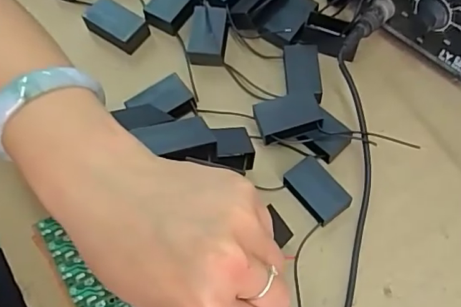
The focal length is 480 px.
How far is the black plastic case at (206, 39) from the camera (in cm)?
41.4
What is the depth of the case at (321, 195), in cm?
37.1
